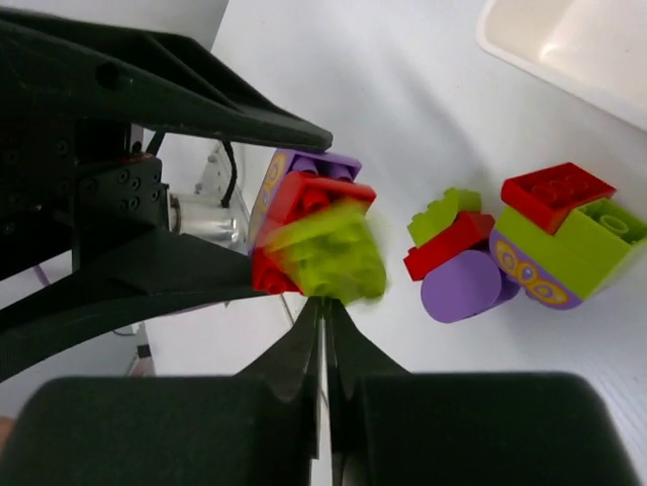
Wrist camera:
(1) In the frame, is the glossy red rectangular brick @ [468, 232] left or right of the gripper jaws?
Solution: right
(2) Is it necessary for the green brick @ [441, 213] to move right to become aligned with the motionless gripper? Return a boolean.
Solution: false
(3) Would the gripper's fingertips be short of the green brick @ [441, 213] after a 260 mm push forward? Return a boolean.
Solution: false
